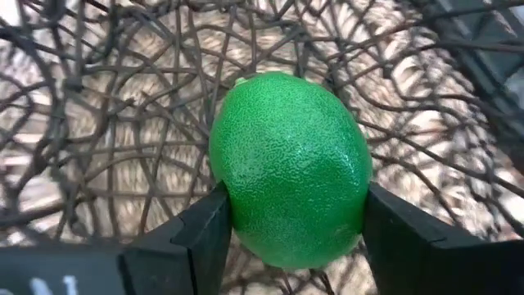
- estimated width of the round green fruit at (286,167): 5.6 centimeters
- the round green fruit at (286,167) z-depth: 8.9 centimeters
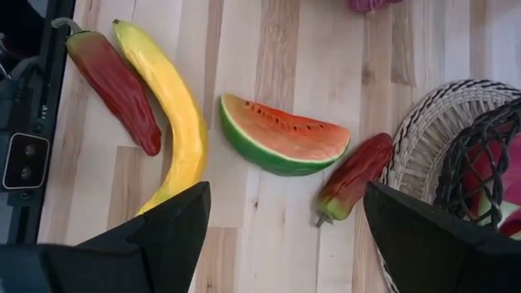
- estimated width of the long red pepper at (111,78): 3.9 centimeters
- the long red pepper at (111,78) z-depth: 23.7 centimeters
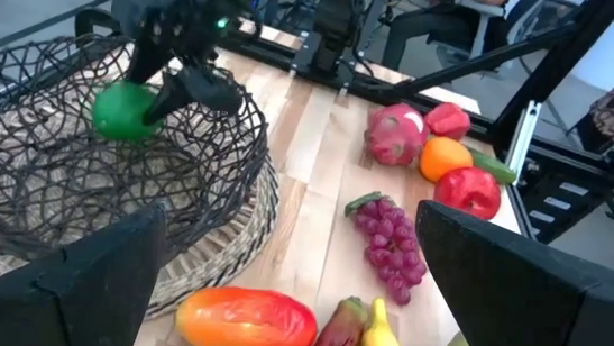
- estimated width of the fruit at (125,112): 5.7 centimeters
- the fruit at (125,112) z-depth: 37.5 centimeters
